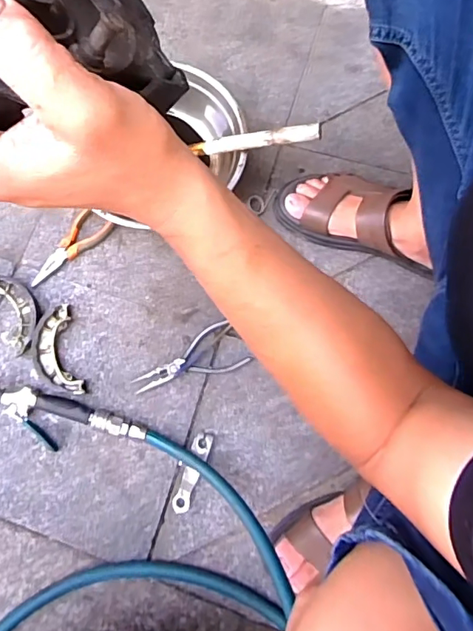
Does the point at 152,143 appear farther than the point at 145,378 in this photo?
No

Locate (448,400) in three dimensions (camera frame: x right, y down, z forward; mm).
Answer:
(121, 45, 318)

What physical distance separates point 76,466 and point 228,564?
214 mm

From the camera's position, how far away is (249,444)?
0.664 m

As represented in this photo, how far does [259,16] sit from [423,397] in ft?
2.289

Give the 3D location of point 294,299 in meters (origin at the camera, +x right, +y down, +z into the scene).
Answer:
(0.030, -0.012, 0.284)

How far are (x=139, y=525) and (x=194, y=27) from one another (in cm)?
73.2

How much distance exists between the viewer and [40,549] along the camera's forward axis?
624mm

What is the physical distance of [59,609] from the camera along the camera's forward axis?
0.630 m

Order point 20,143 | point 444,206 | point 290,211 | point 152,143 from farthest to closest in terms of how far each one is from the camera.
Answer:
point 290,211 → point 444,206 → point 152,143 → point 20,143

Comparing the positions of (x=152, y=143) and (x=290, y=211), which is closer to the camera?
(x=152, y=143)

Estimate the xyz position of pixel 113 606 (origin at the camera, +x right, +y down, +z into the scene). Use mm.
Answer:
(-150, 330, 634)

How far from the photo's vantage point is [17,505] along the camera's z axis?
0.627 metres

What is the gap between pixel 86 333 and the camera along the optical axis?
665 mm

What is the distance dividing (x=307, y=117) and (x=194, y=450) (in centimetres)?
50.5

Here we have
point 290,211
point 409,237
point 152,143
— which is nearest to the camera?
point 152,143

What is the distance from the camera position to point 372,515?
1.074 feet

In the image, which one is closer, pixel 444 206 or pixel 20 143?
pixel 20 143

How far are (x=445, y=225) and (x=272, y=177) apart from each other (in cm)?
32.2

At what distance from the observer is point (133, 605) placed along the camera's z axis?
25.03 inches

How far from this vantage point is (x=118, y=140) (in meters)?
0.186

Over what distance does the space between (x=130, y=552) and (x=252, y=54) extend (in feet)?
2.371

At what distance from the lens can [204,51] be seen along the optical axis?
746 millimetres
